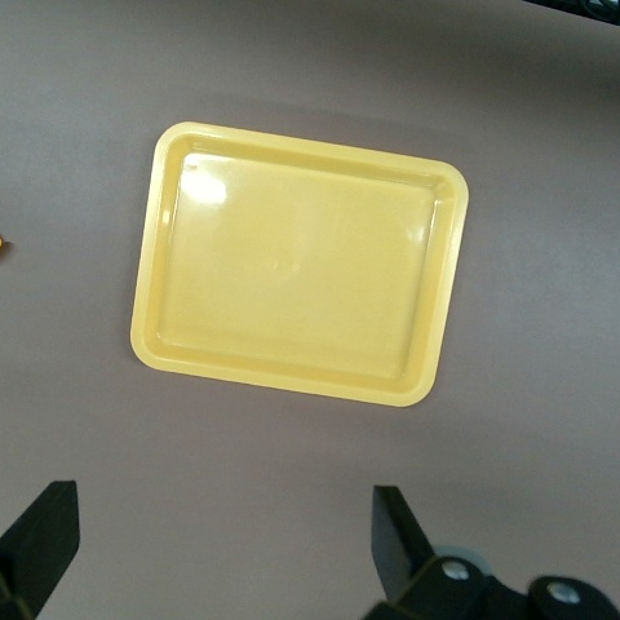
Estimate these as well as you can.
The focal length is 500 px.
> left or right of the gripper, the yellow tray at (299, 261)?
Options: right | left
right
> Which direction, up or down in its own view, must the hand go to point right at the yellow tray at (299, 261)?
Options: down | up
up
